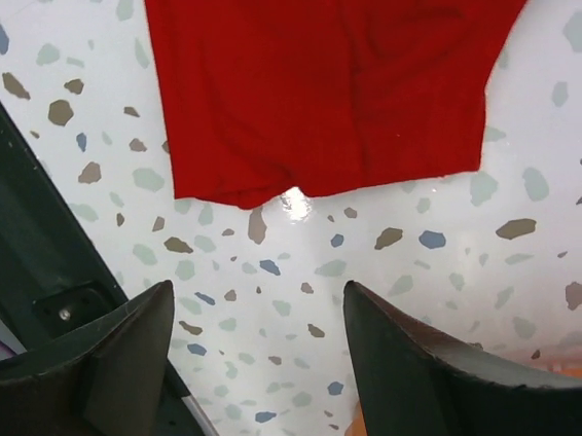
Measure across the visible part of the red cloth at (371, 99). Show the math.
True size ≈ 16.2 cm
Edge pixels: (162, 99), (484, 99)
Size in pixels = 484 − 162 = 322 px
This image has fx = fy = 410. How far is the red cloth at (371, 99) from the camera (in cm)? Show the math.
Distance = focal length × true size / size in pixels = 410 × 16.2 / 322 = 20.6 cm
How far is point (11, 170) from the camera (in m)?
0.272
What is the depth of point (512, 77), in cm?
19.6
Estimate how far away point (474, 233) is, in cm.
23.8
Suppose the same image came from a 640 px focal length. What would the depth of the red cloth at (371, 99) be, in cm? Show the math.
Distance = focal length × true size / size in pixels = 640 × 16.2 / 322 = 32.2 cm
